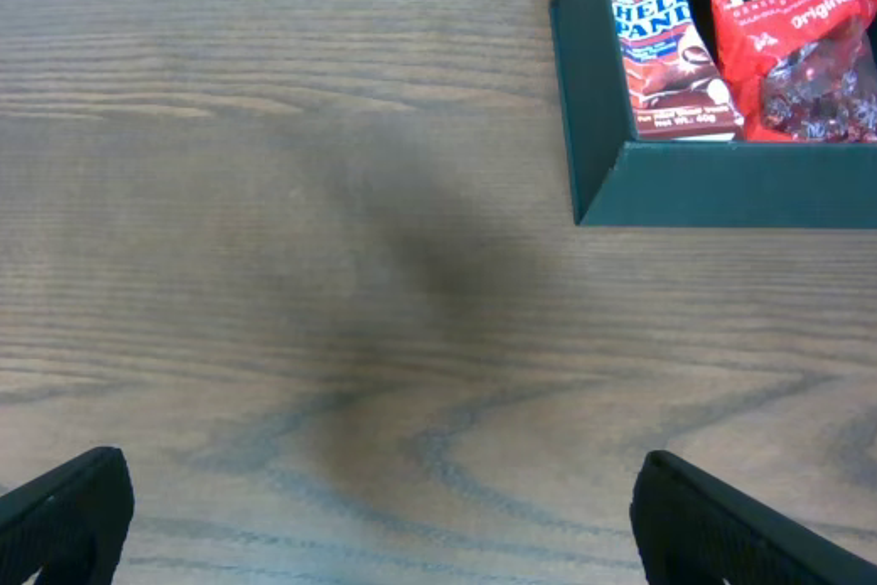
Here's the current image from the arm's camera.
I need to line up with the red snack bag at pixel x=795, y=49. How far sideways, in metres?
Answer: 0.241m right
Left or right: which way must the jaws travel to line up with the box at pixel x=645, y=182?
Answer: Right
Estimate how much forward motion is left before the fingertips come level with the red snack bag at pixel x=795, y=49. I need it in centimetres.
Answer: About 27.0cm
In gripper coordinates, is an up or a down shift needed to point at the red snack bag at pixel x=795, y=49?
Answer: Up
